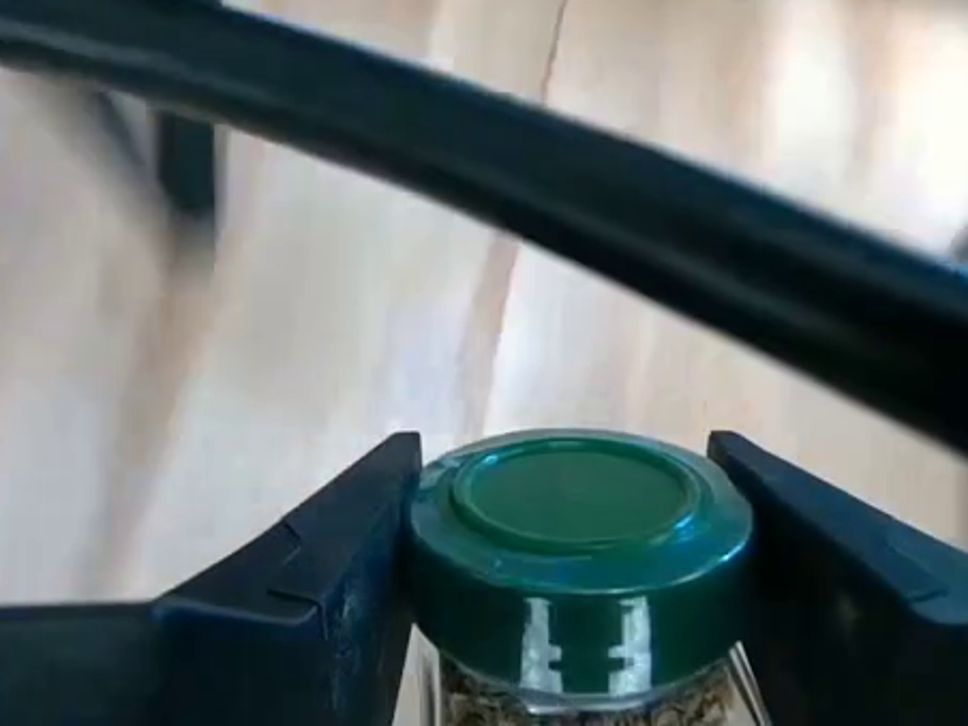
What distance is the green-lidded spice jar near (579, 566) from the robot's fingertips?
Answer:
~36 millimeters
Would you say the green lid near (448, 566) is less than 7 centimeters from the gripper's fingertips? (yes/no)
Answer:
yes
